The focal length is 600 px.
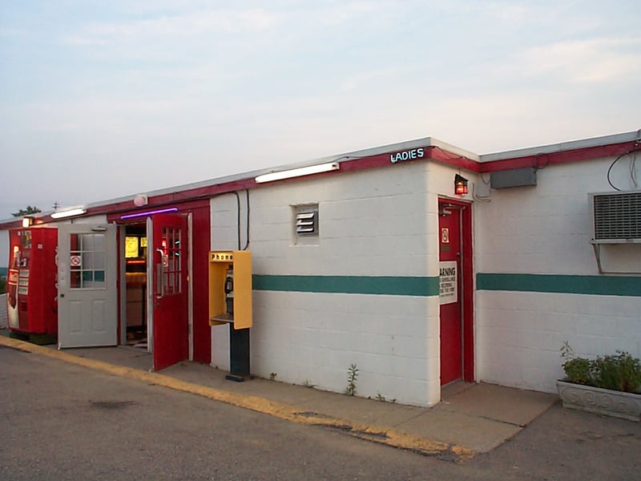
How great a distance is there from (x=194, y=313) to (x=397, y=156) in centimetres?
459

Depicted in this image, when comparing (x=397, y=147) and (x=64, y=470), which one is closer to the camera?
(x=64, y=470)

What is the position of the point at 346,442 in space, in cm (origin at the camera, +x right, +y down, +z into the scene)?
(26, 198, 591)

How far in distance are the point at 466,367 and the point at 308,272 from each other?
2.46 meters

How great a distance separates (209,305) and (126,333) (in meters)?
4.35

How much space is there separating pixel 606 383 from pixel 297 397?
11.7 feet

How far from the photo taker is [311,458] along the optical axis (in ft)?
17.8

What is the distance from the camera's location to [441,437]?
19.4 ft

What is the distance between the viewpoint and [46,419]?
660cm

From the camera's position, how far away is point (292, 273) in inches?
329

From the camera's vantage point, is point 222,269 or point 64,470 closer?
point 64,470

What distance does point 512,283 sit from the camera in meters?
7.75

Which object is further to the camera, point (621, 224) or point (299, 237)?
point (299, 237)

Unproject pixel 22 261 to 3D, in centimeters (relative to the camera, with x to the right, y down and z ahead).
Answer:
(-606, 43, 1224)

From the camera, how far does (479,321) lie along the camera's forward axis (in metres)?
8.00

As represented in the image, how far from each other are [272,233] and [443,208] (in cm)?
246

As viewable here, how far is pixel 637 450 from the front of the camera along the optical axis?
5.46 metres

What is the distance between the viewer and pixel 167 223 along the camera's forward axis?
9.38 meters

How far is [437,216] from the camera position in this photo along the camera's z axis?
7133 mm

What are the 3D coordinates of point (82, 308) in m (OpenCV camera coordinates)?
(-4.39, 1.25, 11.15)

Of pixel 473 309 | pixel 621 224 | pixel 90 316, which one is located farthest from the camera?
pixel 90 316

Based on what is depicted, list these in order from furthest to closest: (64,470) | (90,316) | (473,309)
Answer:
1. (90,316)
2. (473,309)
3. (64,470)

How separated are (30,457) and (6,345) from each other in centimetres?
737
